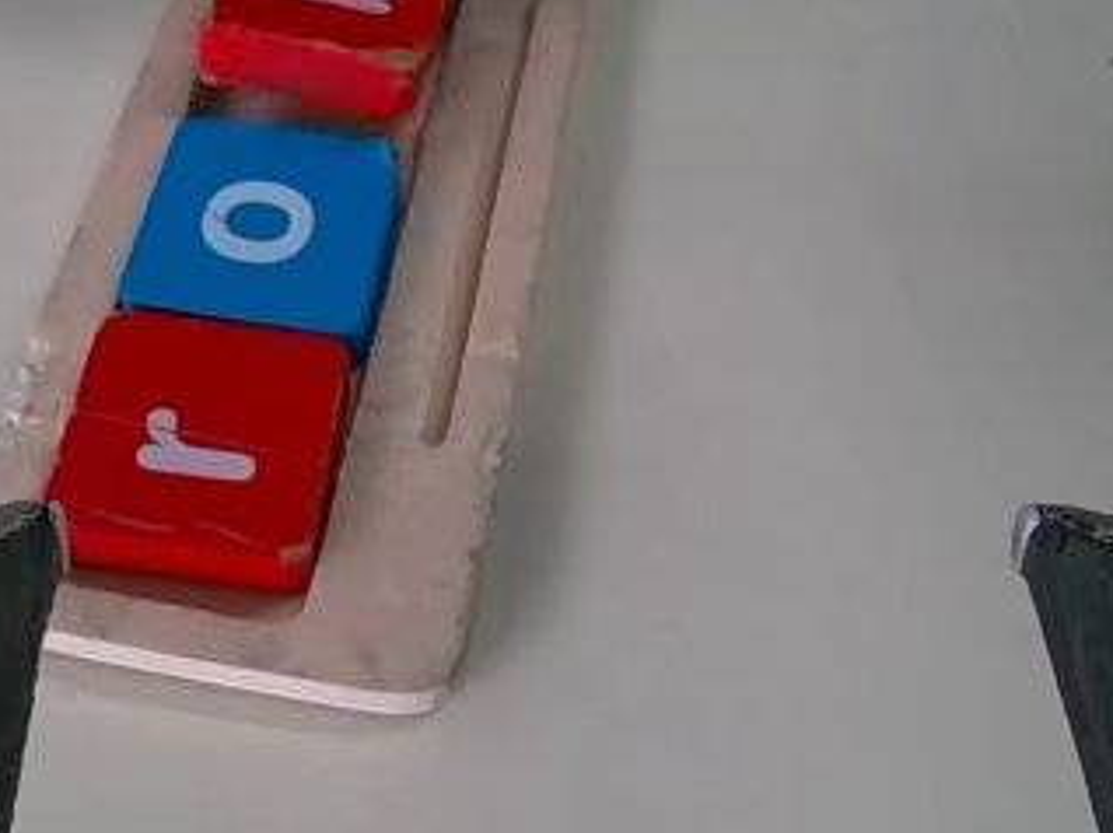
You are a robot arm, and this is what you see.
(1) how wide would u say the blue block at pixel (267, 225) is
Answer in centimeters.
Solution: 3.1 cm
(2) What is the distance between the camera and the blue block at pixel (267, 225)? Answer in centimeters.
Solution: 17.4 cm
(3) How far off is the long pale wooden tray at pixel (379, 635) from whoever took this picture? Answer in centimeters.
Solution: 15.3 cm
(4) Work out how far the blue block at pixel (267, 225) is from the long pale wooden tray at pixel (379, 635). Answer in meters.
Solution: 0.055 m
